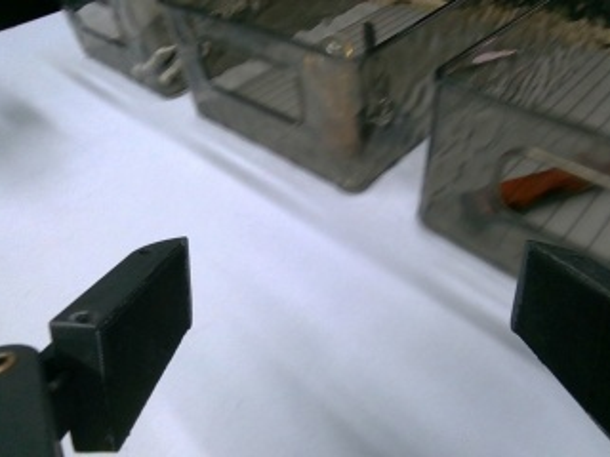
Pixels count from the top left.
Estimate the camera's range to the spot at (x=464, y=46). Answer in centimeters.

Approximately 23.1 centimeters.

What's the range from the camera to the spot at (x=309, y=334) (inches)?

Its depth is about 6.7 inches.

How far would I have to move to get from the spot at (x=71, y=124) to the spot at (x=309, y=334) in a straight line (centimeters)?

Close to 25.5 centimeters.

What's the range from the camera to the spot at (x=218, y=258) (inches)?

Its depth is about 8.0 inches.

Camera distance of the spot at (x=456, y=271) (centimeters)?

18.4 centimeters.

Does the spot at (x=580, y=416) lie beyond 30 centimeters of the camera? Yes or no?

No

